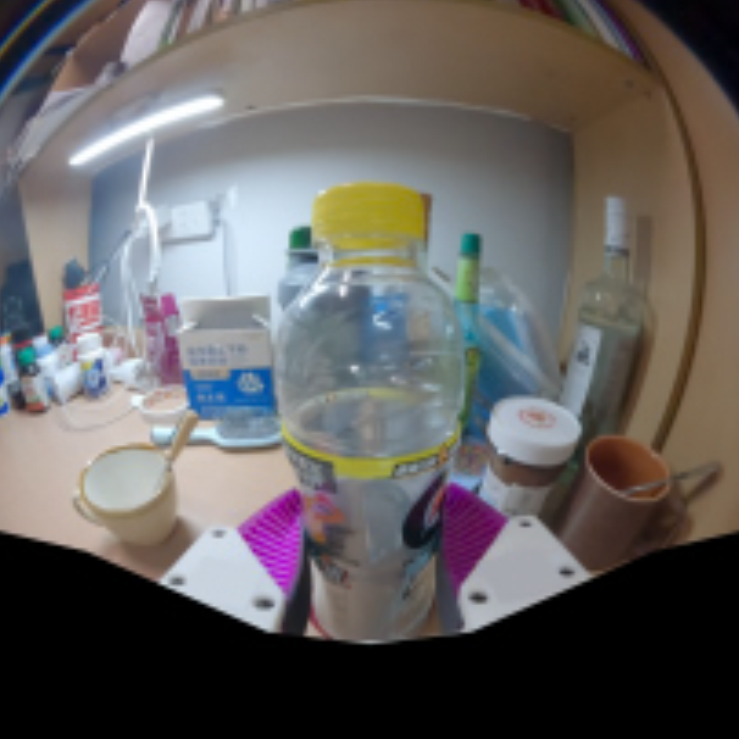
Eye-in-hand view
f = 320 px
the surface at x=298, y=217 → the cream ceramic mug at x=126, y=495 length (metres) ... 0.521
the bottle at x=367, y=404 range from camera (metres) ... 0.078
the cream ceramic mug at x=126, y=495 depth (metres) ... 0.212
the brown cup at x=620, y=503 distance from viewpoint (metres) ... 0.167
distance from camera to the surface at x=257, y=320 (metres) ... 0.387
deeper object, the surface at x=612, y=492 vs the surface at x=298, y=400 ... surface at x=612, y=492
